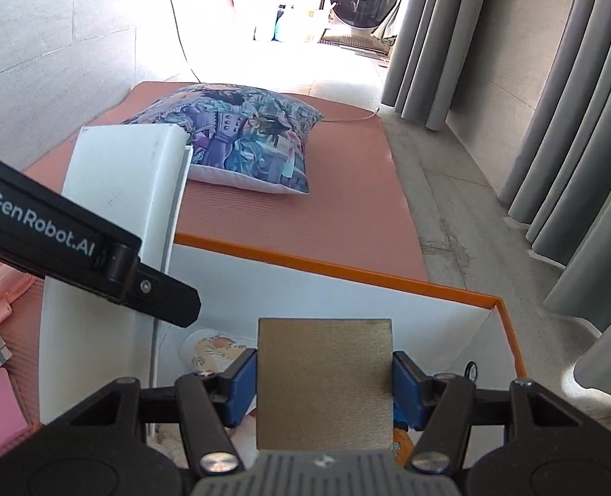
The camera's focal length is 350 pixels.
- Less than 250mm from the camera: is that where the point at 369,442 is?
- Yes
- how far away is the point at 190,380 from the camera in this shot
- Estimated at 90mm.
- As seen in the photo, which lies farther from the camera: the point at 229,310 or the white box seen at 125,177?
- the point at 229,310
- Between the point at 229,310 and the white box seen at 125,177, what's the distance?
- My estimate is 191mm.
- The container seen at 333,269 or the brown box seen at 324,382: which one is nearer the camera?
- That would be the brown box.
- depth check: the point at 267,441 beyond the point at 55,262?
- Yes
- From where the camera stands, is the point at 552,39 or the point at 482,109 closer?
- The point at 552,39 is in front.
